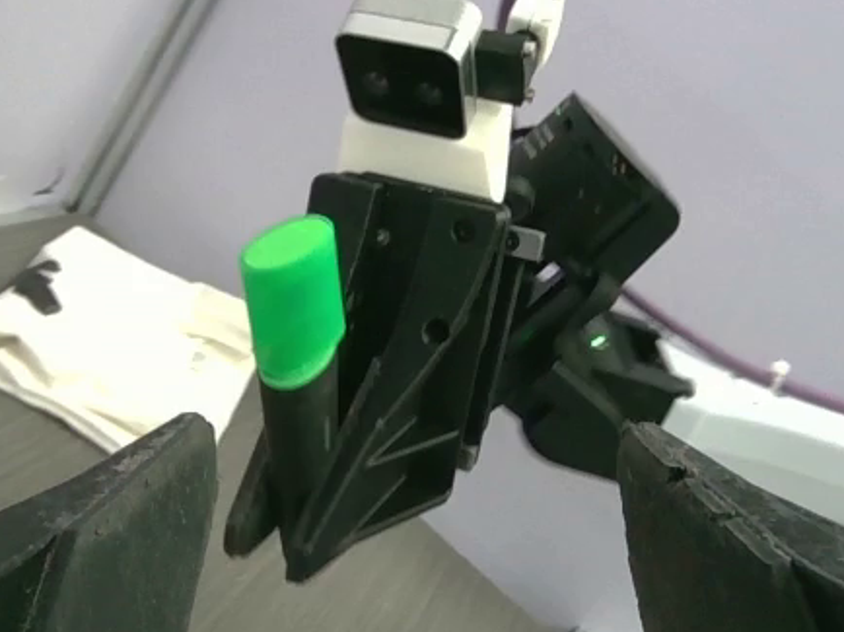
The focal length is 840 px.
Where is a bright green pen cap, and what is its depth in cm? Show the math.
Location: (286, 263)
Endpoints: (283, 224), (306, 384)
Apparent span = sqrt((306 - 283)^2 + (384 - 224)^2) = 162 px
Actual span: about 3.9 cm
Distance = focal length * actual span / apparent span = 840 * 3.9 / 162 = 20.2 cm
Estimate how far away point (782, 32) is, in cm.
70.6
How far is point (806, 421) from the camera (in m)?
0.394
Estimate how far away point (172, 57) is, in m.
0.873
